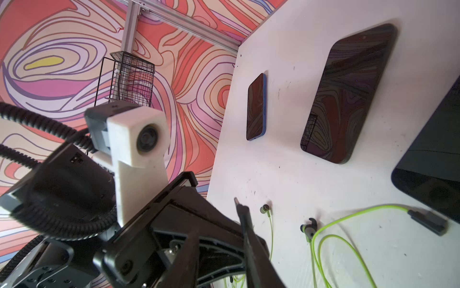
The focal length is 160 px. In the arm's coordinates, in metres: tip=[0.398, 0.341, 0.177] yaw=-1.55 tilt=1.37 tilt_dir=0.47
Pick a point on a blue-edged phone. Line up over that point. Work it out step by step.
Blue-edged phone: at (256, 125)
Going straight down, the gripper lands at: (382, 249)
Offset right in the image: about -0.130 m
Offset up in the image: about 0.244 m
Image right, in the arm's axes = (cos(yaw), sin(yaw)) = (cos(-1.55), sin(-1.55)) = (0.021, -1.000)
Image up, in the arm's axes = (-sin(yaw), cos(yaw)) = (1.000, 0.021)
Move = offset right * image right + offset up * image up = -0.130 * (0.021, -1.000) + 0.244 * (1.000, 0.021) = (0.241, 0.135) m
New position = tip + move = (0.398, 0.341) + (0.241, 0.135) = (0.639, 0.476) m
Distance to move = sqrt(0.241^2 + 0.135^2) = 0.276 m
Lined up before the move (within 0.02 m)? 0.276 >= 0.02, so no
